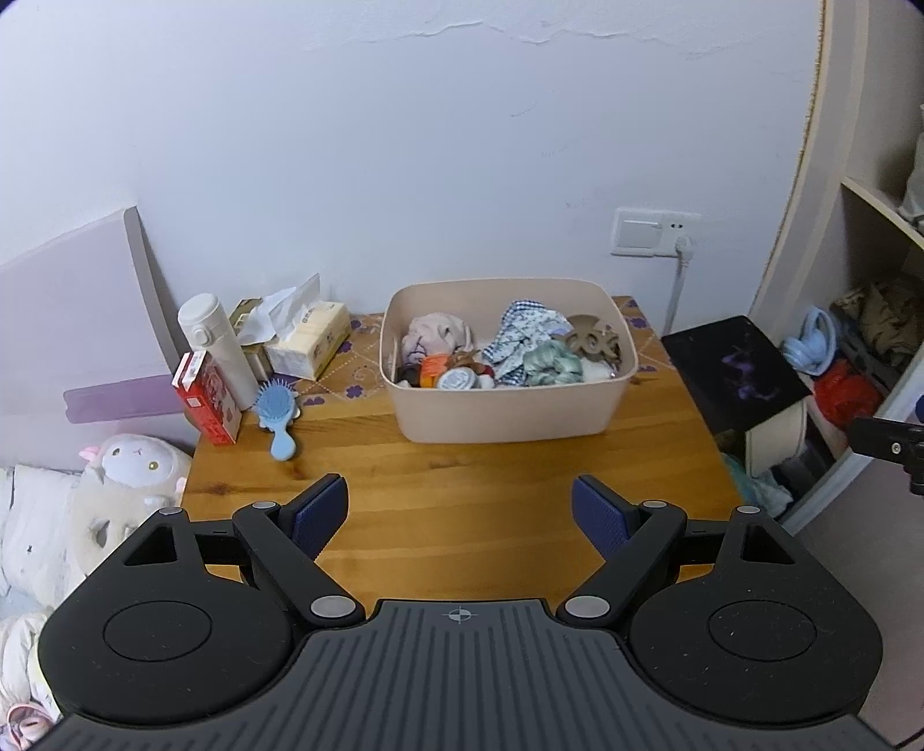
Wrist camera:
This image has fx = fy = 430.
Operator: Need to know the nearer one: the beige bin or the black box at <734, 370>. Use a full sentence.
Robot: The nearer to the camera, of the beige bin and the black box at <734, 370>, is the beige bin.
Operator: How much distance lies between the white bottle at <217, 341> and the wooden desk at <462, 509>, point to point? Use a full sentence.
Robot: The white bottle and the wooden desk sit about 37.2 cm from each other.
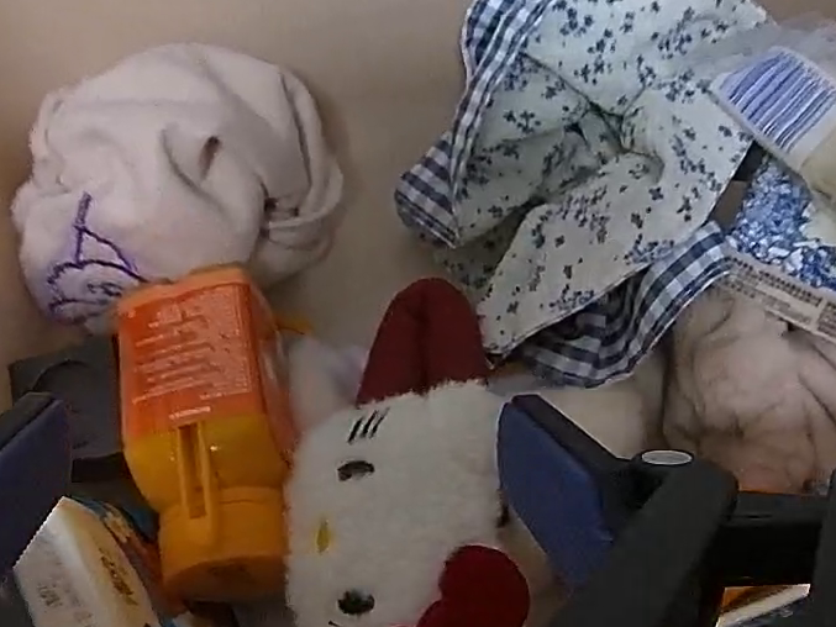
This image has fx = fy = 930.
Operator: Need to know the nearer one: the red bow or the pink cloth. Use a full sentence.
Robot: The nearer to the camera, of the red bow and the pink cloth, is the red bow.
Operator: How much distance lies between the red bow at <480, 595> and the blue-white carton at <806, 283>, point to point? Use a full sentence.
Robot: The red bow and the blue-white carton sit about 11.0 cm from each other.
